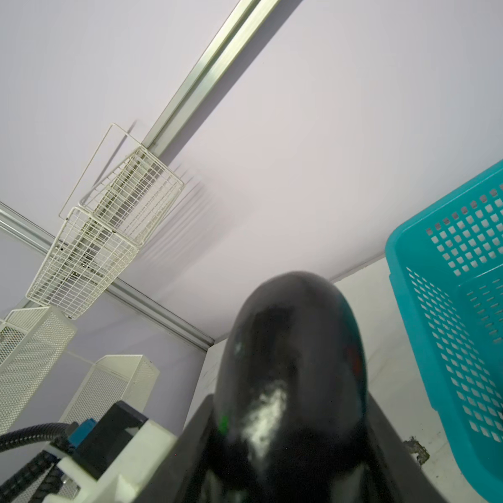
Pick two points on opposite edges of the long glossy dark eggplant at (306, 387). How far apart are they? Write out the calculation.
Physical span ≈ 3.7 cm
Opposite edges: (217, 382), (366, 391)
Apparent span = √((366 - 217)² + (391 - 382)²) = 149 px
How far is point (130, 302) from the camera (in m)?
0.709
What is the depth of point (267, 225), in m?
0.530
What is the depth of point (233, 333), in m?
0.075
